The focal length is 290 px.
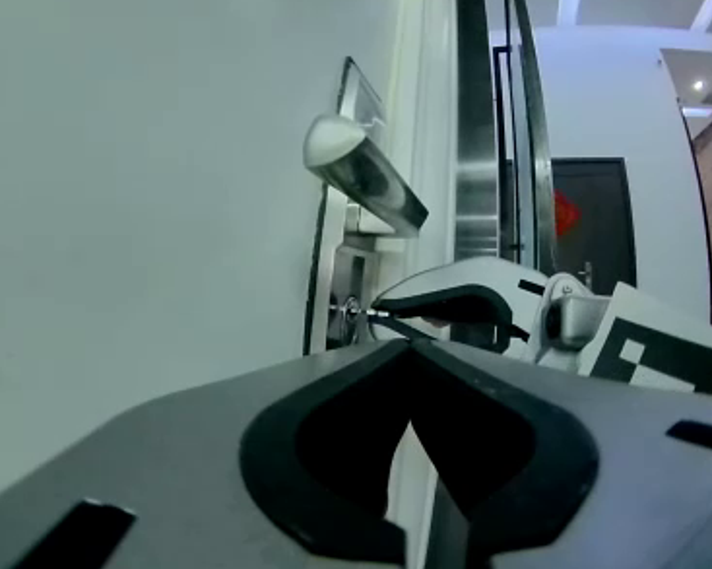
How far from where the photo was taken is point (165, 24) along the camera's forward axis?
0.08m

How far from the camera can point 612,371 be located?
4.02 inches

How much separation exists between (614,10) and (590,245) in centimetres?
321.0

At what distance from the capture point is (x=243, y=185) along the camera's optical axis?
135mm

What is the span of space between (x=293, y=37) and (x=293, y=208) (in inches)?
4.18

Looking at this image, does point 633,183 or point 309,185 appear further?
point 633,183

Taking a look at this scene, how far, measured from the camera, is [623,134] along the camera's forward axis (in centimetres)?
245.5

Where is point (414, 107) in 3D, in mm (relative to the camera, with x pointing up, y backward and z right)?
(177, -254, 57)

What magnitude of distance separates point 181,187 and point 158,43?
5.8cm

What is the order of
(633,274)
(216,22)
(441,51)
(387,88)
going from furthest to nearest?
(633,274) > (441,51) > (387,88) > (216,22)

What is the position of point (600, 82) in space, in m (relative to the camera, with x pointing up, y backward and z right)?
(2.402, -2.327, 3.119)

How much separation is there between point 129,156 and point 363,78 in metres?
0.20

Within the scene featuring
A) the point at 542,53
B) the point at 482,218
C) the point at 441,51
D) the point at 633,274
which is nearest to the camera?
the point at 441,51

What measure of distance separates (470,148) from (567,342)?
67.8 cm

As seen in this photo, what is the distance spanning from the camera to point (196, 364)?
129 millimetres

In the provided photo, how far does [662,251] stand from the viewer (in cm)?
263.7

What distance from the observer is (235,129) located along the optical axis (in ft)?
0.40

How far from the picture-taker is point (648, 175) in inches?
97.45

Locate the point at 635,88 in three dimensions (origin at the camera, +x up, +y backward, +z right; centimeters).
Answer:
(229.0, -214.5, 359.1)

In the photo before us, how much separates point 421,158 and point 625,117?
4.35 m

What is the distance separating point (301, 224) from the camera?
0.18 m

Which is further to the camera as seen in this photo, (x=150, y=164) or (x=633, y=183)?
(x=633, y=183)

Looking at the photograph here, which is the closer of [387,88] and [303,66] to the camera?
[303,66]
